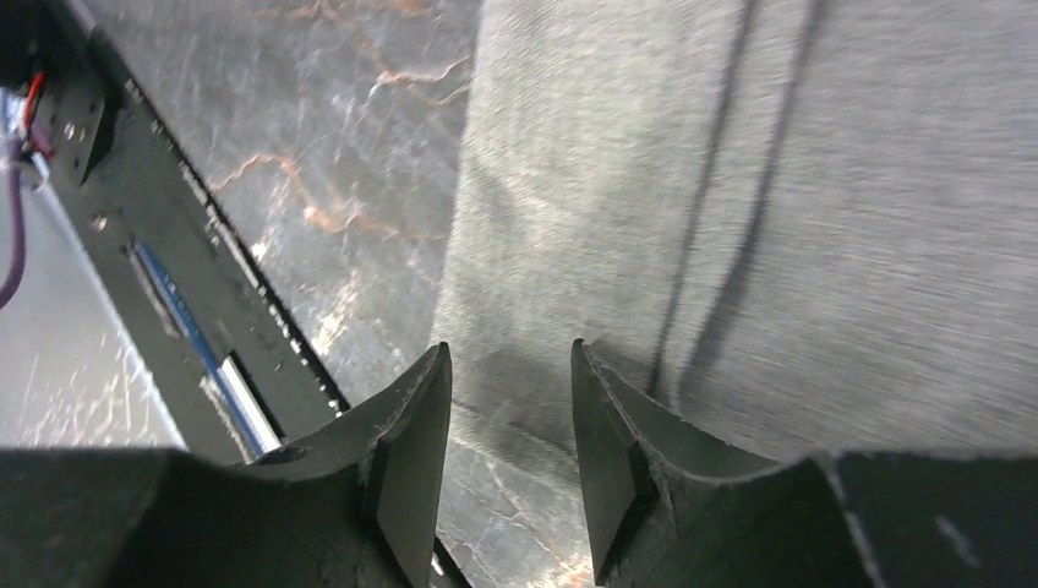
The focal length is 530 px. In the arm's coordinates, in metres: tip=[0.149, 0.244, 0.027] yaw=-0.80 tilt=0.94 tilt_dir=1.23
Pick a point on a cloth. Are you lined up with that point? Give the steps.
Cloth: pixel (747, 208)
Where the gripper would land, going straight down: (540, 346)
Error right in the picture: about 0.058 m
Error up in the picture: about 0.040 m
Picture right, in the arm's axes = (cos(yaw), sin(yaw)) = (cos(-0.80), sin(-0.80)) = (0.697, -0.717)
Picture up, in the arm's axes = (-sin(yaw), cos(yaw)) = (0.717, 0.697)
Move = error right * picture right + error up * picture up = 0.058 * (0.697, -0.717) + 0.040 * (0.717, 0.697) = (0.069, -0.014) m
Target = tip + move = (0.149, 0.244) + (0.069, -0.014) = (0.218, 0.230) m
Length of the move = sqrt(0.069^2 + (-0.014)^2) = 0.070 m
Lined up (within 0.02 m)? 0.070 >= 0.02, so no
